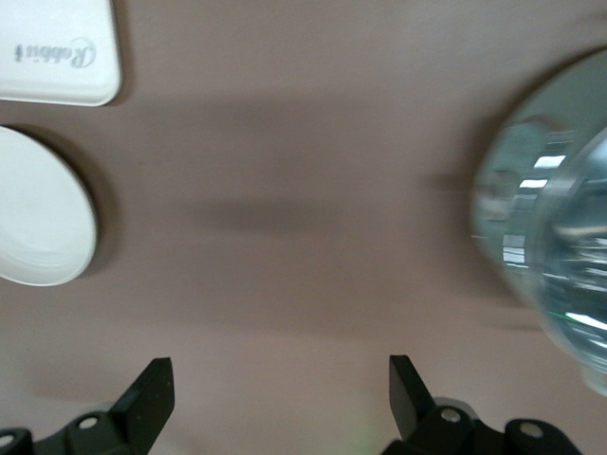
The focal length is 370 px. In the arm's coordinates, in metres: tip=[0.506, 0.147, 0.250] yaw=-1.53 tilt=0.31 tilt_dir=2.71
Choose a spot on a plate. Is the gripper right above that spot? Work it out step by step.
Plate: at (37, 219)
Spot straight below the gripper: (326, 197)
Gap right in the picture ~ -0.353 m
Gap up in the picture ~ -0.040 m
Picture right, in the arm's axes = (cos(yaw), sin(yaw)) = (cos(-1.53), sin(-1.53)) = (0.041, -0.999)
Picture up, in the arm's axes = (-sin(yaw), cos(yaw)) = (0.999, 0.041)
Move = gap right * picture right + gap up * picture up = -0.353 * (0.041, -0.999) + (-0.040) * (0.999, 0.041) = (-0.054, 0.351) m
Target = tip + move = (0.506, 0.147) + (-0.054, 0.351) = (0.452, 0.498) m
Length of the move = sqrt((-0.054)**2 + 0.351**2) = 0.355 m
Lined up (within 0.02 m)? 0.355 >= 0.02, so no
